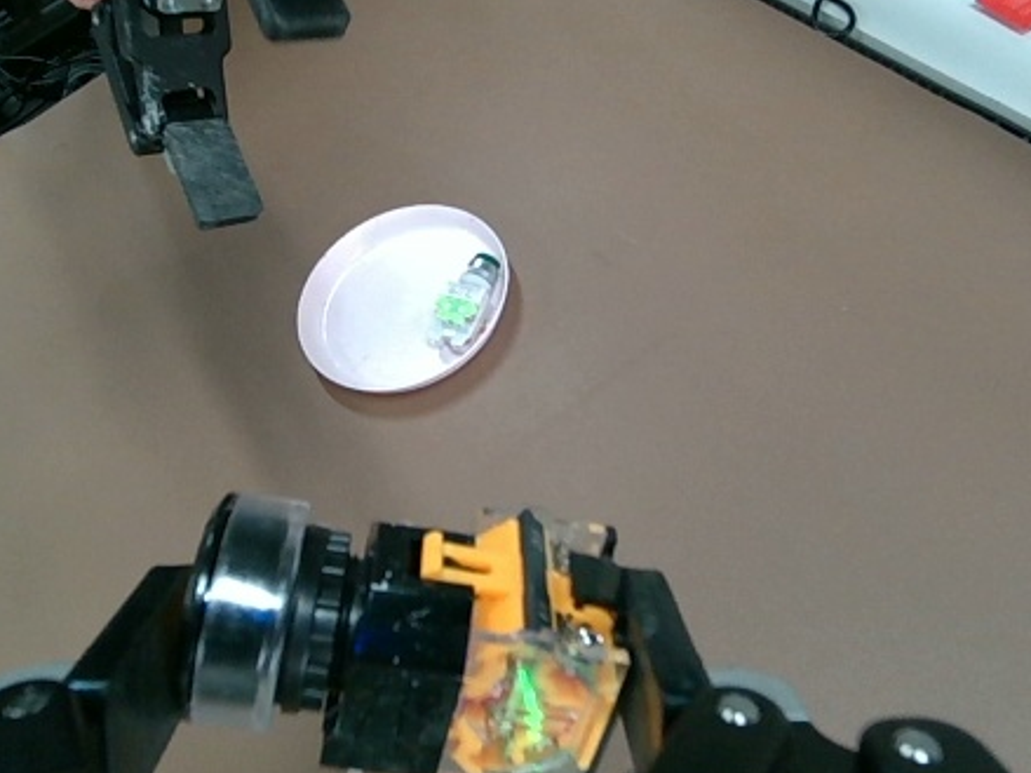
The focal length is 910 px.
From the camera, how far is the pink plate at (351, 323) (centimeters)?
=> ~74.6 centimeters
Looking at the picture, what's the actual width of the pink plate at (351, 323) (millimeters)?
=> ~180 millimeters
